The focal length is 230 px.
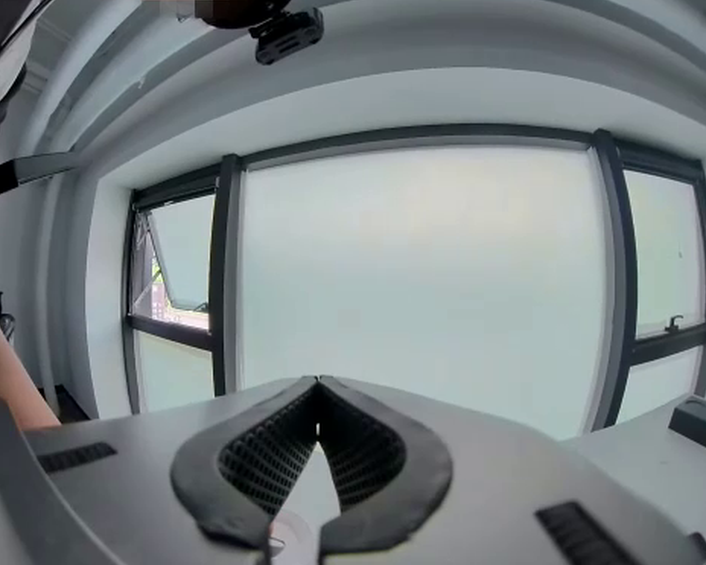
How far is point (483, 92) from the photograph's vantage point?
0.523 m

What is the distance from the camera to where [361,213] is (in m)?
0.852

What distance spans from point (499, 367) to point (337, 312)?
0.647m

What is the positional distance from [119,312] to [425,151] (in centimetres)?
187.9

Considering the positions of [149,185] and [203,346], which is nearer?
[203,346]

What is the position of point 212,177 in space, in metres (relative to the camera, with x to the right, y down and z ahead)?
(-0.665, -0.497, 0.898)

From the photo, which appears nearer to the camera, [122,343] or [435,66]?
[435,66]

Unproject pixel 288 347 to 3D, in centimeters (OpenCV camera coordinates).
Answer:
(-26.6, 28.0, 93.1)

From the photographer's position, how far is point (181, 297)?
123.9cm

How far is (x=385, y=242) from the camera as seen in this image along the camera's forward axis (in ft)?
2.760

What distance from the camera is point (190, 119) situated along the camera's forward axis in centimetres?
60.6

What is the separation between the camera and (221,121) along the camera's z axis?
0.602 metres

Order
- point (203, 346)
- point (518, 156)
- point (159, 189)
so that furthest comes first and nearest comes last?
point (159, 189) → point (203, 346) → point (518, 156)

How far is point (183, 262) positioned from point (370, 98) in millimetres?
1325

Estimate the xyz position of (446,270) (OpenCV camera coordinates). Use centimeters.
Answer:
(33.4, -4.0, 80.8)

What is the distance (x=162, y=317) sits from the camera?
1268 millimetres

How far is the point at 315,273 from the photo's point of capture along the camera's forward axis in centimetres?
89.5

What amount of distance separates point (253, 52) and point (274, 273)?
33.87 inches

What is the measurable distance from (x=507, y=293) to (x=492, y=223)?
0.254 meters

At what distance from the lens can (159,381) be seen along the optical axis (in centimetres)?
110.4

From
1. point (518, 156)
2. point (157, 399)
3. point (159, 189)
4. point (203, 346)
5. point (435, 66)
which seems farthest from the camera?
point (157, 399)

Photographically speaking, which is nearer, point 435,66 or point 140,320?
point 435,66

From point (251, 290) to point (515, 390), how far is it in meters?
1.146
